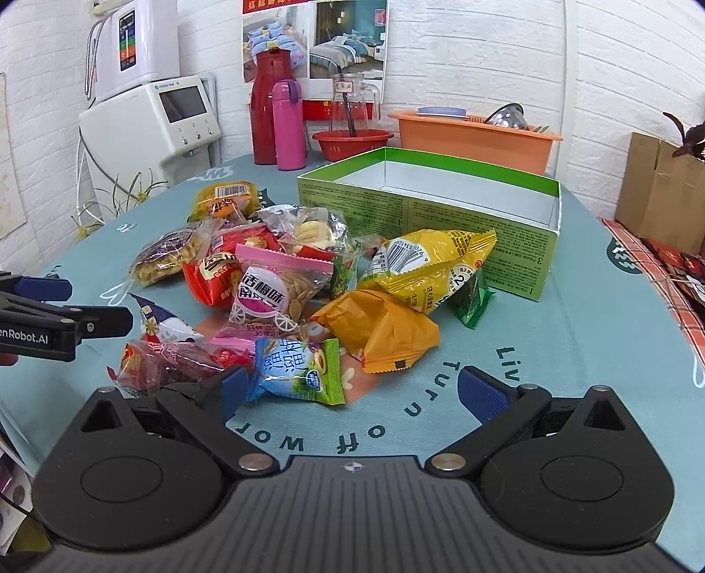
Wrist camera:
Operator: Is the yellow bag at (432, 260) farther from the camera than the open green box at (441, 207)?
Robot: no
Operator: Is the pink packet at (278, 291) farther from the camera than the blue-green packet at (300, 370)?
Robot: yes
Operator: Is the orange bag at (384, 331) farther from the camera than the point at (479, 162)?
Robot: no
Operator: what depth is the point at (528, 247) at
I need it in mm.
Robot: about 244 millimeters
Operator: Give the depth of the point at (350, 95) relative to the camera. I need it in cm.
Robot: about 65.7 centimeters
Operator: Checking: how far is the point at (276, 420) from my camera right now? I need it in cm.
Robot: about 17.9 centimeters
